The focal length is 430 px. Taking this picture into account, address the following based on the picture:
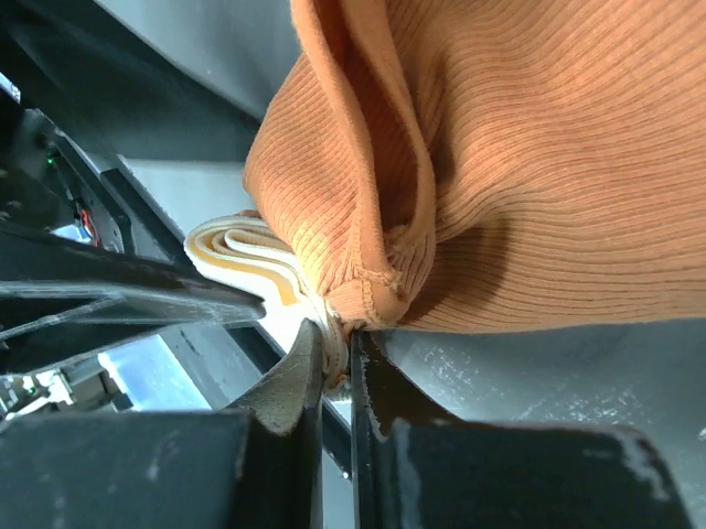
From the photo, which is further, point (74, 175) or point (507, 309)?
point (74, 175)

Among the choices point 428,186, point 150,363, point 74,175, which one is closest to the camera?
point 428,186

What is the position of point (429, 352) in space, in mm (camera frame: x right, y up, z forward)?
(24, -27, 136)

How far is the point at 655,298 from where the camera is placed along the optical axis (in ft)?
0.24

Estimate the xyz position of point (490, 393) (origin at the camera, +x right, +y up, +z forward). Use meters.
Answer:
(0.040, -0.037, 0.125)

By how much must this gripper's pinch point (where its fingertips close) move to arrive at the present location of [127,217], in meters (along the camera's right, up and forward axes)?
(-0.163, 0.057, 0.168)

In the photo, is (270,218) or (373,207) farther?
(270,218)

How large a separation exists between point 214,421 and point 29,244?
8.5 cm

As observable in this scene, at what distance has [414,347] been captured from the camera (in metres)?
0.14

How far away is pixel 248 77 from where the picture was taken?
5.75 inches

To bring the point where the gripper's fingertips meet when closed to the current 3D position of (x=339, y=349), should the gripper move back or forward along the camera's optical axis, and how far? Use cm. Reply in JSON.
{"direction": "back", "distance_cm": 3.8}

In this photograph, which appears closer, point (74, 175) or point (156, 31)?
point (156, 31)

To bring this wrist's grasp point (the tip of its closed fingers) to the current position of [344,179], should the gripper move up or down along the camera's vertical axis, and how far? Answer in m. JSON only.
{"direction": "up", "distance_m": 0.039}

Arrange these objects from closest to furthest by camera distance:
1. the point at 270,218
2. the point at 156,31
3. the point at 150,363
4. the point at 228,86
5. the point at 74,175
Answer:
the point at 270,218, the point at 228,86, the point at 156,31, the point at 74,175, the point at 150,363

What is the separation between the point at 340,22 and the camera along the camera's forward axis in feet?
0.25

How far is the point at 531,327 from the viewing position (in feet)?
0.32

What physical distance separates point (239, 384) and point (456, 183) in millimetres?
229

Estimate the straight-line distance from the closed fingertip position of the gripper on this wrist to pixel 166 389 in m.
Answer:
0.38

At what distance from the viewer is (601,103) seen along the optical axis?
0.231 ft

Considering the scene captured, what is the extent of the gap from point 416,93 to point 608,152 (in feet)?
0.13

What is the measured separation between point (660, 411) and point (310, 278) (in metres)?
0.08

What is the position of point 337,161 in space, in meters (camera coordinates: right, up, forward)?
(-0.004, 0.024, 0.096)

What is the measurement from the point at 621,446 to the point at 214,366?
29.3cm

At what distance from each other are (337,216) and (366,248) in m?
0.01

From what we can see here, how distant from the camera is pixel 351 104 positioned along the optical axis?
7.8 centimetres

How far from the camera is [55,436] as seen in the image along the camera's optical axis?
1.29 inches

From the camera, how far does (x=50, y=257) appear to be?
94 mm
